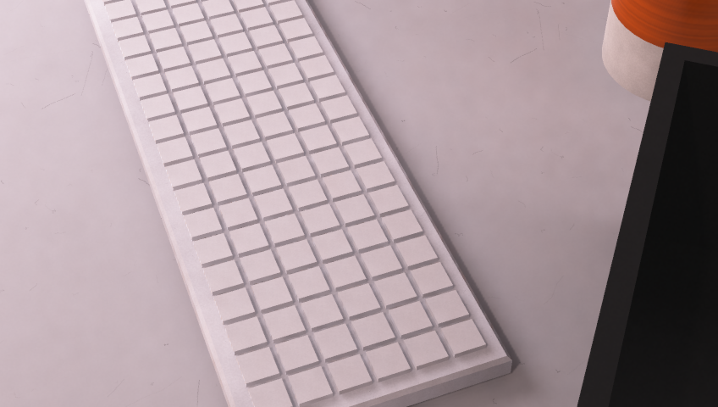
Input: Estimate the distance from the camera to the point at (462, 59).
a) 71.6cm
b) 17.4cm
c) 8.6cm
d) 35.3cm
Output: a
Input: For this image, determine the depth of the keyboard seen at (289, 210).
a) 13.9cm
b) 60.8cm
c) 22.8cm
d) 37.2cm
Output: b
Input: Which sits further from the lens, the point at (74, 121) or the point at (640, 304)?
a) the point at (74, 121)
b) the point at (640, 304)
Output: a
Input: What's the camera's distance to the point at (686, 15)?
a) 106.4cm
b) 63.9cm
Output: b
Input: Tell me how far into the scene the point at (245, 166) sits, measured from the camera.
a) 63.0cm
b) 42.5cm
Output: a
Input: The point at (379, 187): more than 50cm from the lens or not?
a) Yes
b) No
Output: a
